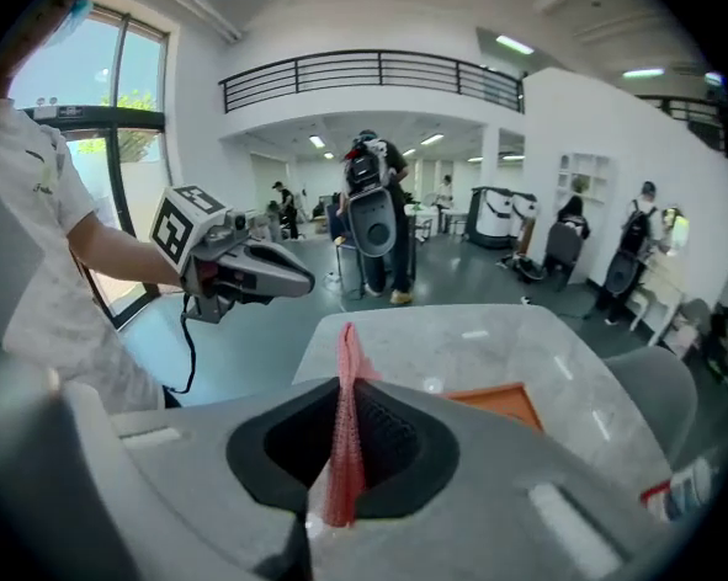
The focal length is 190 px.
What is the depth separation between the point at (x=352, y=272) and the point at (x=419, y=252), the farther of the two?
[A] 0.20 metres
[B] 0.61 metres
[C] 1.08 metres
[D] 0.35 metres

B

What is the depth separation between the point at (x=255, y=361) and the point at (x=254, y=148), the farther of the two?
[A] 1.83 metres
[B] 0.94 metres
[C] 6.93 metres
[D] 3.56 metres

A

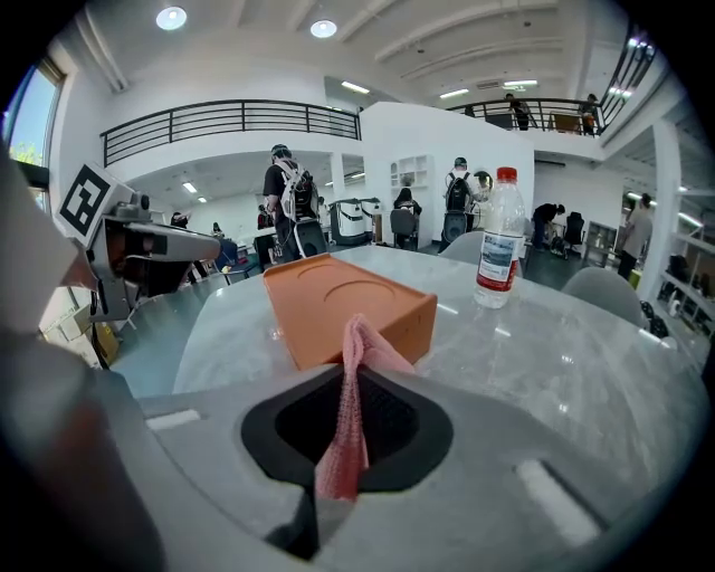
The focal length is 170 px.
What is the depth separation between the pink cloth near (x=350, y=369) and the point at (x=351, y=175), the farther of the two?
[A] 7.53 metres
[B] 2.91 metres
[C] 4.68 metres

C

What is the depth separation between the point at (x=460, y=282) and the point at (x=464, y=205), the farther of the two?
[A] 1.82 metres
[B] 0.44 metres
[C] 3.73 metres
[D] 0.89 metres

A

